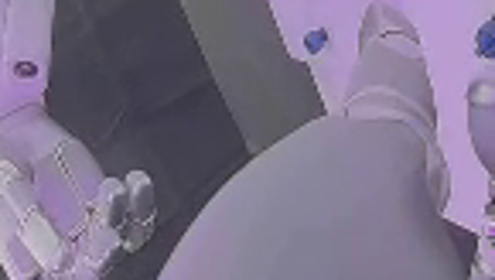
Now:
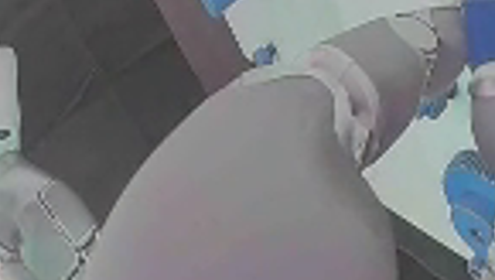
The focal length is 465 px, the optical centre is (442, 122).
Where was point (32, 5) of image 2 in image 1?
[69, 37]
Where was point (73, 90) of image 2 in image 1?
[104, 127]
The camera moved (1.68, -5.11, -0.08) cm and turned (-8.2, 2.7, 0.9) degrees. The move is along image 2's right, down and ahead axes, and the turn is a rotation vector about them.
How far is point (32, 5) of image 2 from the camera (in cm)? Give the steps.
Match in image 1: (69, 37)
Lens distortion: too large to triangulate
Estimated depth: about 77.9 cm
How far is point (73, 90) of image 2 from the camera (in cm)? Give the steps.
Match in image 1: (104, 127)
Lens distortion: too large to triangulate
Estimated depth: about 90.7 cm
